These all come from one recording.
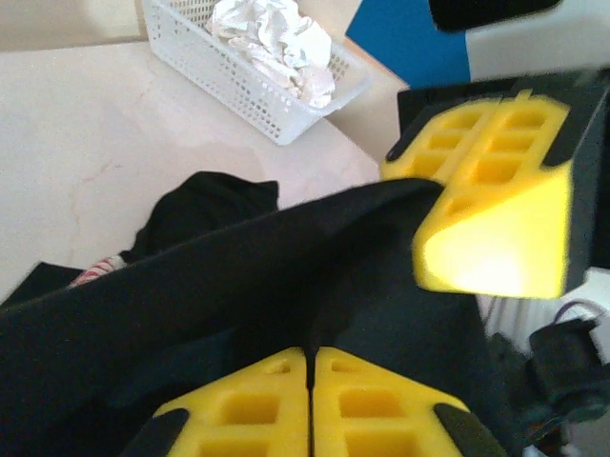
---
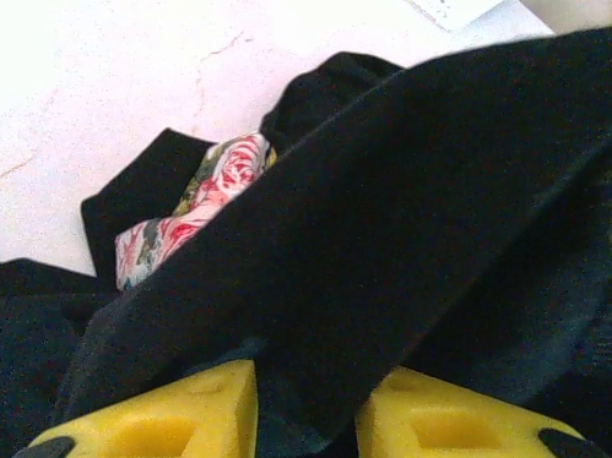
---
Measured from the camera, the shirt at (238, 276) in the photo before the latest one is 3.3 inches away.
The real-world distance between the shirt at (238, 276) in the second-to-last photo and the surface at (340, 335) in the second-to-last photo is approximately 1.3 inches.
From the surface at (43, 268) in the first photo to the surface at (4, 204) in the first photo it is 4.4 inches.
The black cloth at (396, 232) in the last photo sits 2.8 inches from the camera.
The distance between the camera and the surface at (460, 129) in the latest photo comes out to 2.5 inches.
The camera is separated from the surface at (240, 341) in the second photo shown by 3.4 inches.
